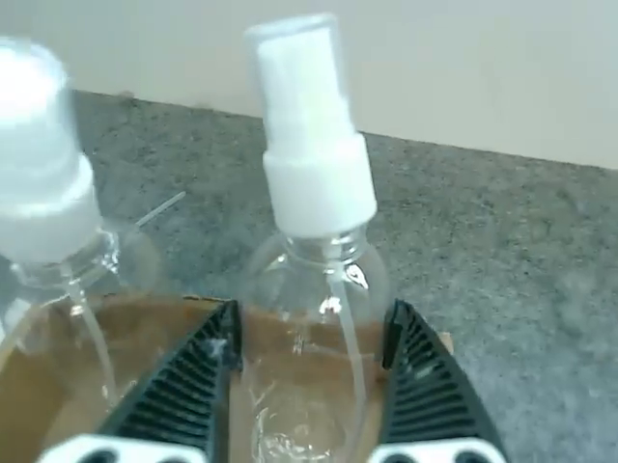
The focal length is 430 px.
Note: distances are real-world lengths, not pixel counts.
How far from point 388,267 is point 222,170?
12.5 centimetres

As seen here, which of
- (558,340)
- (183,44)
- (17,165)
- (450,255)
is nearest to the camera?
(17,165)

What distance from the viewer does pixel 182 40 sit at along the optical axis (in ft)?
0.96

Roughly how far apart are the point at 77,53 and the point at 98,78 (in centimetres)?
2.1

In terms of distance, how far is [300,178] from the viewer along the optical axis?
100 millimetres

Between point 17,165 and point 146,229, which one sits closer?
point 17,165

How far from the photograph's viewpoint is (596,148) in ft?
0.92

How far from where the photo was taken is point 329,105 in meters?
0.10

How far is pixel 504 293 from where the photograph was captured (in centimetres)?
21.7

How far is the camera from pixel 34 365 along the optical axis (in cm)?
15.6

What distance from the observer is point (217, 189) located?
0.27 m

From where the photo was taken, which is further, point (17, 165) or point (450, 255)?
point (450, 255)

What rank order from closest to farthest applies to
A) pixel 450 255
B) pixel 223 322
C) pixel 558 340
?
pixel 223 322
pixel 558 340
pixel 450 255

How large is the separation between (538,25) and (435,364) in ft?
0.72

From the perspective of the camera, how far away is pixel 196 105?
0.33 metres

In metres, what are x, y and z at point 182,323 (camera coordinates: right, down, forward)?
(-0.052, 0.034, 0.164)

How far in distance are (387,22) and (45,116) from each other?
8.91 inches

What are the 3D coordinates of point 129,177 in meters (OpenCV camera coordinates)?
(-0.119, -0.034, 0.273)

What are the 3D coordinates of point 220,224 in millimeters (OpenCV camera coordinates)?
(-56, -4, 246)

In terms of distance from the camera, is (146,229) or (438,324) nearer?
(438,324)

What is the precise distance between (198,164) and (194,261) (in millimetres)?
82

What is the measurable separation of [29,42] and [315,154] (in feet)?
1.09

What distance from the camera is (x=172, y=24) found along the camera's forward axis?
0.942 feet
